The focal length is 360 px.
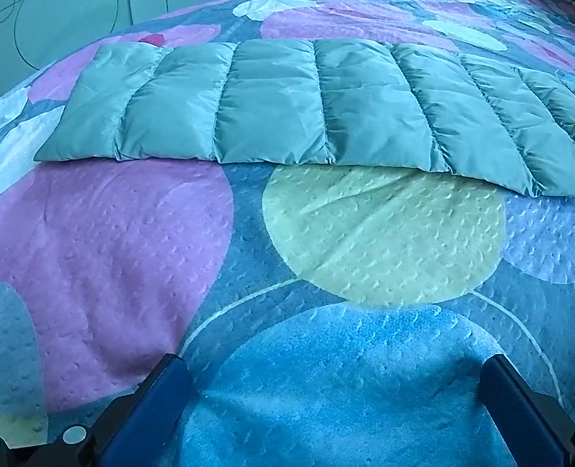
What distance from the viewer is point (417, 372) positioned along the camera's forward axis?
3.91 inches

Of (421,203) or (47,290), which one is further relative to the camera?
(421,203)

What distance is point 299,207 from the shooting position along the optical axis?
141 mm

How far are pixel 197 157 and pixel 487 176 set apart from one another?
13.1 centimetres

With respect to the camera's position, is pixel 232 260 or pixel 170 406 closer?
pixel 170 406

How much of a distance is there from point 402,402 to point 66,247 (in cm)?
14.2

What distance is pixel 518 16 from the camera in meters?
0.549

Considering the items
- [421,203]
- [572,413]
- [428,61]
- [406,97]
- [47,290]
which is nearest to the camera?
[572,413]

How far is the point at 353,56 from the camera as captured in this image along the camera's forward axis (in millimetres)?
204

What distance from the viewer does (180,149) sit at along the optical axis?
0.156 metres

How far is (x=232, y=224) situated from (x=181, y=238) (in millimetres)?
20

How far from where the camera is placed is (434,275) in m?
0.121

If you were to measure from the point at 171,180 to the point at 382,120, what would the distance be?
0.325 ft

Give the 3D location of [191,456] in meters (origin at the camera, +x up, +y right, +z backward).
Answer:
(-0.062, -0.029, -0.084)

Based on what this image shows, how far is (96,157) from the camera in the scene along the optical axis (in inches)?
6.11

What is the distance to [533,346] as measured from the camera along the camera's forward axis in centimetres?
10.2

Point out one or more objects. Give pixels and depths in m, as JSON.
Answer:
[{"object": "bedspread", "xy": [372, 247], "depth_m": 0.129}]

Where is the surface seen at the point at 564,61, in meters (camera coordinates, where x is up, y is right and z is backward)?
(0.270, 0.392, -0.359)
